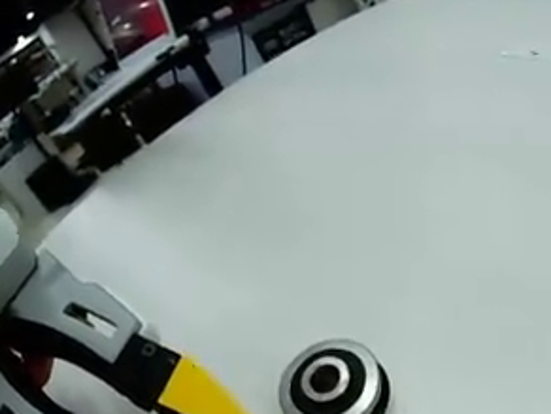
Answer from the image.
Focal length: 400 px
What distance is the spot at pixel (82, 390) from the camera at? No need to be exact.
0.2 meters.
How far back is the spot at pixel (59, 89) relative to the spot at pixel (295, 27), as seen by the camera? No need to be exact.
1.7 meters.
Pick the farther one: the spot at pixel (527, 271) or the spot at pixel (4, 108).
The spot at pixel (4, 108).
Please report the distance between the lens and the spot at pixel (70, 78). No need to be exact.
3.9 meters.
